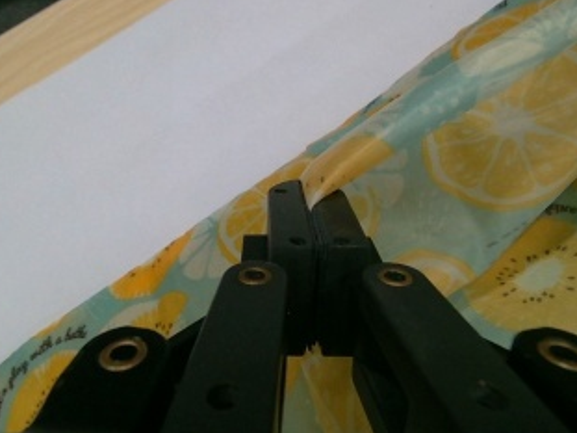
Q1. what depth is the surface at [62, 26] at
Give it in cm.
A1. Roughly 28.4 centimetres from the viewpoint.

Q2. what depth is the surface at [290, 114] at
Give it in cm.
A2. Roughly 20.3 centimetres from the viewpoint.

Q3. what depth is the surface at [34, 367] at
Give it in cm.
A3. Roughly 15.7 centimetres from the viewpoint.

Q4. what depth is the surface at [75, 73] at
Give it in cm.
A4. Roughly 24.1 centimetres from the viewpoint.

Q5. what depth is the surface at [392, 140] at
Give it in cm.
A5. Roughly 10.3 centimetres from the viewpoint.

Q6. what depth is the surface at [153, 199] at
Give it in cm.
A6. Roughly 19.6 centimetres from the viewpoint.

